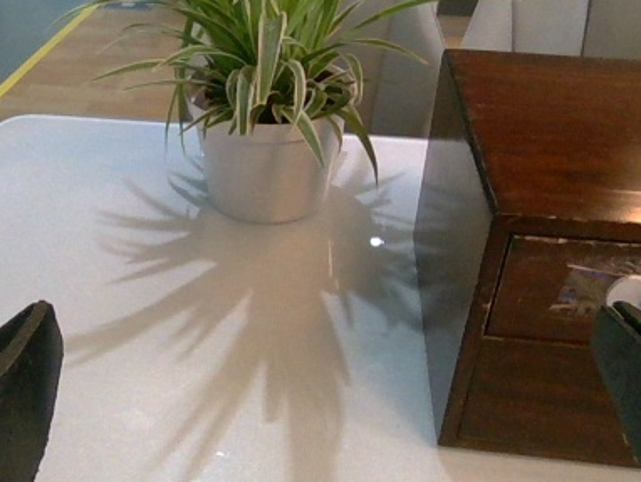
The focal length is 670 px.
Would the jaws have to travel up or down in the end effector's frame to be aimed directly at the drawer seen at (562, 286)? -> Down
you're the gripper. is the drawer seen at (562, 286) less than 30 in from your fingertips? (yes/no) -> Yes
